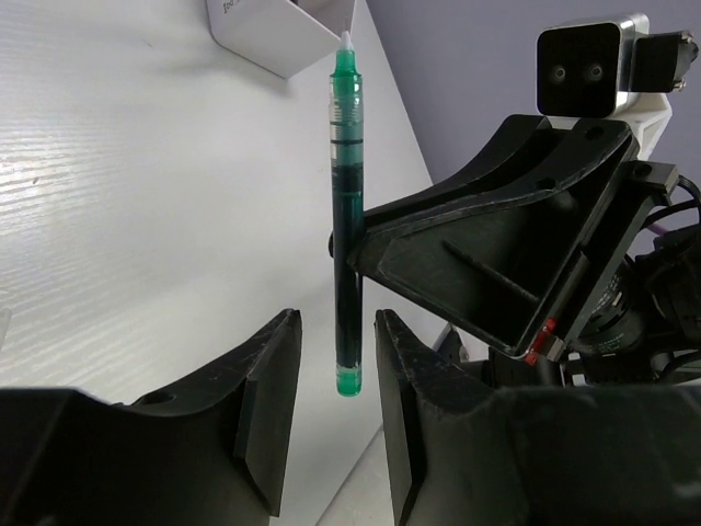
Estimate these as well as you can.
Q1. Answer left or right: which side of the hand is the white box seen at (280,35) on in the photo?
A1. left

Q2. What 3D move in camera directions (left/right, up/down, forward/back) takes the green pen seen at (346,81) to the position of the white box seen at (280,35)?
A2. 5.6 cm left, 13.3 cm up, 21.9 cm forward

